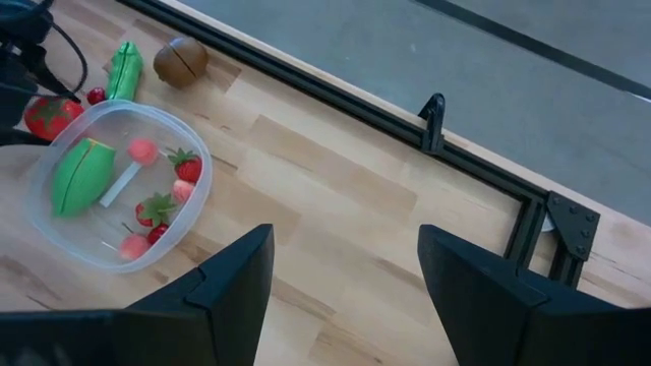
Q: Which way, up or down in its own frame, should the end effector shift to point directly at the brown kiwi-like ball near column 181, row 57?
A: up
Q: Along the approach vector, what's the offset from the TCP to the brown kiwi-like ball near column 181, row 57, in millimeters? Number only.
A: 321
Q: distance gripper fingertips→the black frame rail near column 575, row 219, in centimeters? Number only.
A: 37.6
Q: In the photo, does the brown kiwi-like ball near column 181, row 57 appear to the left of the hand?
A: Yes.
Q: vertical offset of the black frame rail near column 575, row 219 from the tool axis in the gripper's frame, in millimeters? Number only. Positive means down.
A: 111
